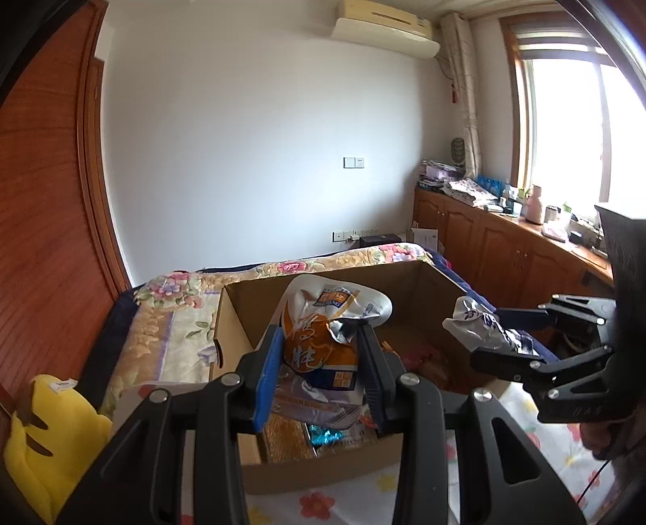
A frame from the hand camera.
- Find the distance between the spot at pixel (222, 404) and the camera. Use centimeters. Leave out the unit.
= 6.4
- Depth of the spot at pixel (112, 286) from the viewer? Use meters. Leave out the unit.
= 0.718
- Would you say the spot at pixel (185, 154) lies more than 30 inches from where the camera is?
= Yep.
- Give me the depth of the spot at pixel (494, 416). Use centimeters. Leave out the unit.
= 5.1
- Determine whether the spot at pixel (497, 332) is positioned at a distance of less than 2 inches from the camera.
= Nope.
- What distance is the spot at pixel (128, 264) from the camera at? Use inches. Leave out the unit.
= 62.9
